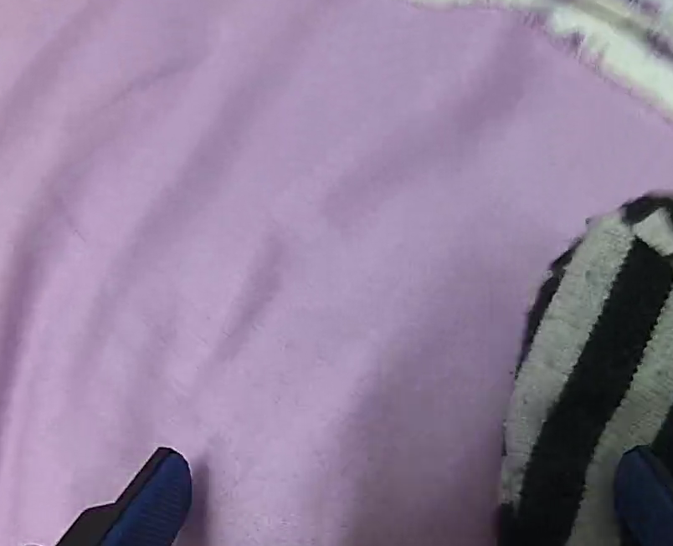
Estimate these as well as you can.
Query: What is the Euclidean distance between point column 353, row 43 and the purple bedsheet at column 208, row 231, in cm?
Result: 11.5cm
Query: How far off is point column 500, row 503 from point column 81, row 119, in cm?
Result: 21.9cm
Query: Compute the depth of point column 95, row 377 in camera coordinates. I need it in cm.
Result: 13.4cm
